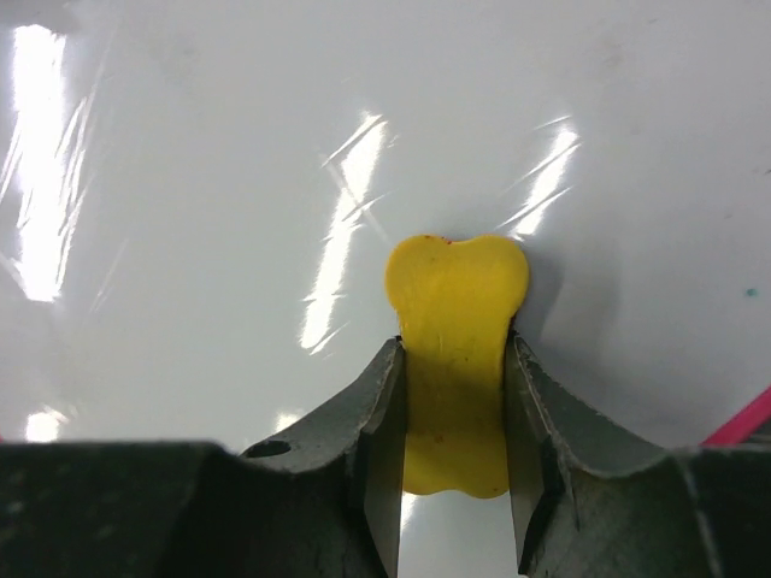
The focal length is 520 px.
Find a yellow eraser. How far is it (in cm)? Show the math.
Pixel: (453, 282)
Opposite edges: (456, 242), (456, 489)
Apparent size = 489 - 242 = 247 px
True size ~ 6.7 cm
Distance from the camera = focal length * true size / apparent size = 520 * 6.7 / 247 = 14.1 cm
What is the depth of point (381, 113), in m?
0.16
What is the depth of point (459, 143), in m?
0.15
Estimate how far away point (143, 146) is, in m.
0.17
